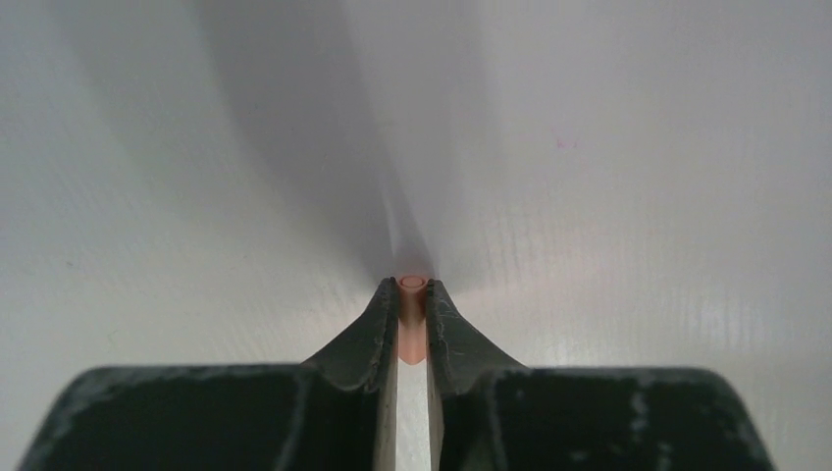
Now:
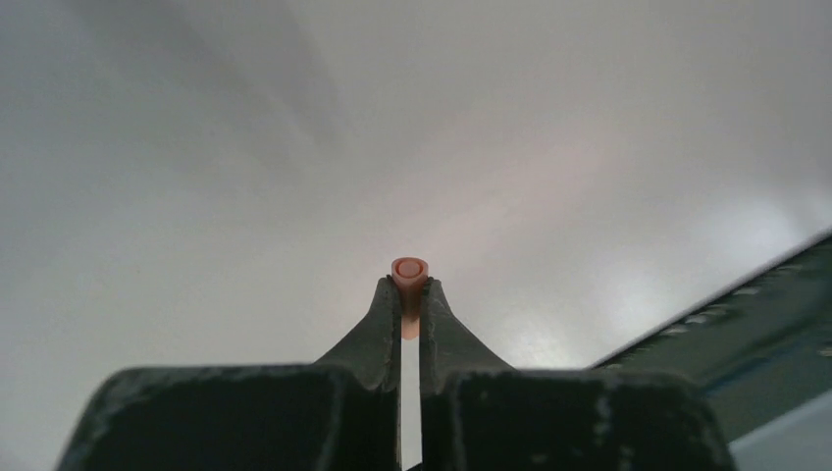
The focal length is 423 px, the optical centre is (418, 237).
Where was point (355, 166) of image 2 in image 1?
[232, 349]
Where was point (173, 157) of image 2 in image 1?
[0, 274]
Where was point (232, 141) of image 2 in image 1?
[84, 280]
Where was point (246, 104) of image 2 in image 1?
[113, 248]
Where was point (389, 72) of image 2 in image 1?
[300, 268]
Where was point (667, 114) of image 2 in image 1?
hidden
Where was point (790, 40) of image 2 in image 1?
[765, 372]
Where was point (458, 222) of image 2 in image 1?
hidden
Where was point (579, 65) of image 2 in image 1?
[528, 328]
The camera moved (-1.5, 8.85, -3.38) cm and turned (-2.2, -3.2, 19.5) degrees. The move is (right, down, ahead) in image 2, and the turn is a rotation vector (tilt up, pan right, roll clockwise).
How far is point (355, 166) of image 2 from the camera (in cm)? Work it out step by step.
Same point in image 1: (232, 349)
Lens distortion: small
With the camera's turn undone = (232, 349) rotated by (2.2, 3.2, -19.5) degrees = (304, 380)
Shift in y = 380 - 166 = 214 px
Pixels from centre = 380 - 237 = 143 px
Depth = (focal length × move down - pixels from centre × move ahead) / shift = (423 × 8.85 - 143 × (-3.38)) / 214 = (3743.55 - (-483.34)) / 214 = 4226.89 / 214 = 19.8 cm
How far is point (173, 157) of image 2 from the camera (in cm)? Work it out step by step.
Same point in image 1: (0, 274)
Lens distortion: small
With the camera's turn undone = (0, 274) rotated by (2.2, 3.2, -19.5) degrees = (78, 382)
Shift in y = 382 - 157 = 225 px
Pixels from centre = 382 - 237 = 145 px
Depth = (focal length × move down - pixels from centre × move ahead) / shift = (423 × 8.85 - 145 × (-3.38)) / 225 = (3743.55 - (-490.1)) / 225 = 4233.65 / 225 = 18.8 cm
